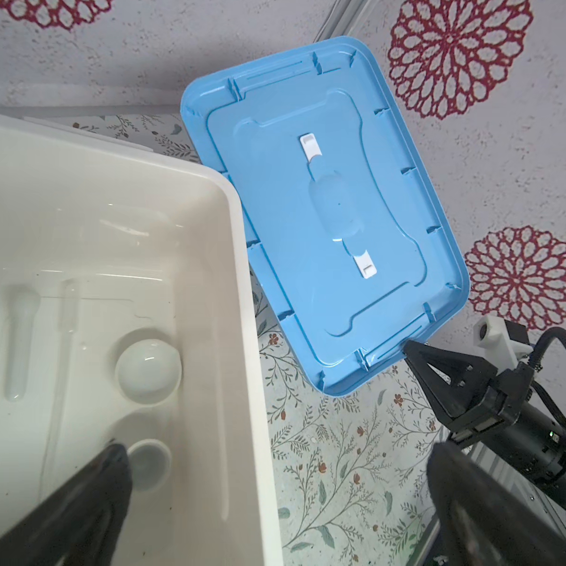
From fingertips to the white pestle, what's the distance?
[a] 76 mm
[b] 160 mm
[c] 339 mm
Answer: c
